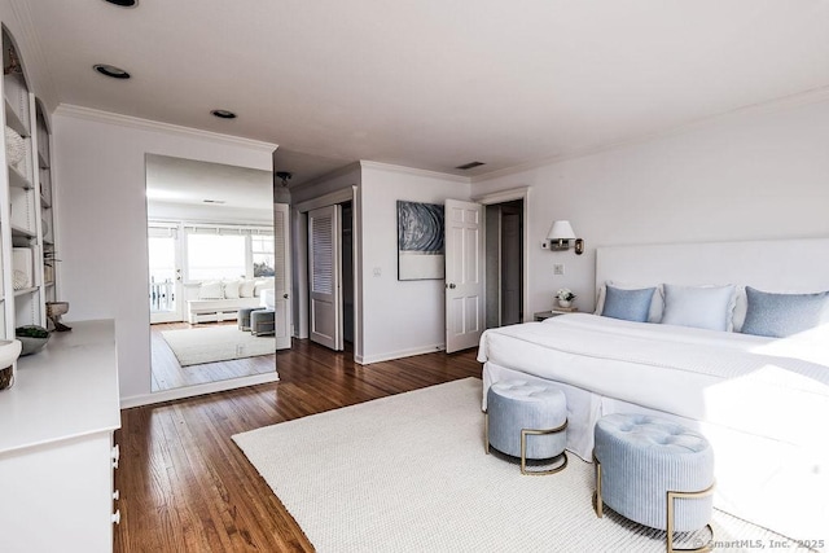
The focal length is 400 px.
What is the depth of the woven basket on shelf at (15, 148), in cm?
179.0
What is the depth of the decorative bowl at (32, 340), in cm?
201.1
